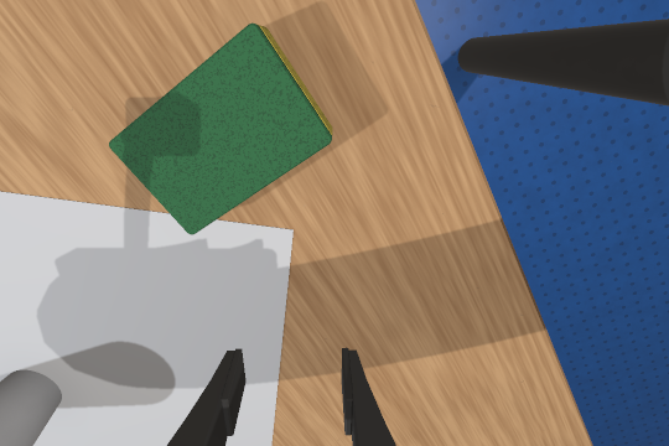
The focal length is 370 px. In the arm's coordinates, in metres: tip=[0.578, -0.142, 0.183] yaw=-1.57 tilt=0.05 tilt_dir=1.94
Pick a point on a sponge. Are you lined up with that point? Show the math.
Sponge: pixel (224, 130)
Where the gripper would land: (317, 203)
Error right in the image ≈ -0.048 m
Error up in the image ≈ 0.055 m
Image right, in the arm's axes = (cos(yaw), sin(yaw)) = (cos(-1.57), sin(-1.57)) = (0.001, -1.000)
Image up, in the arm's axes = (-sin(yaw), cos(yaw)) = (1.000, 0.001)
Move = error right × image right + error up × image up = -0.048 × (0.001, -1.000) + 0.055 × (1.000, 0.001) = (0.055, 0.048) m
New position = tip + move = (0.578, -0.142) + (0.055, 0.048) = (0.633, -0.094) m
Distance to move = √(0.055² + 0.048²) = 0.073 m
Lined up (within 0.02 m)? 0.073 ≥ 0.02, so no
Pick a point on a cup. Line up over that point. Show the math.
Cup: pixel (4, 414)
Where the gripper would land: (317, 203)
Error right in the image ≈ -0.252 m
Error up in the image ≈ -0.168 m
Image right, in the arm's axes = (cos(yaw), sin(yaw)) = (cos(-1.57), sin(-1.57)) = (0.001, -1.000)
Image up, in the arm's axes = (-sin(yaw), cos(yaw)) = (1.000, 0.001)
Move = error right × image right + error up × image up = -0.252 × (0.001, -1.000) + (-0.168) × (1.000, 0.001) = (-0.168, 0.252) m
New position = tip + move = (0.578, -0.142) + (-0.168, 0.252) = (0.410, 0.110) m
Distance to move = √((-0.168)² + 0.252²) = 0.303 m
Already lined up (within 0.02 m)? 0.303 ≥ 0.02, so no
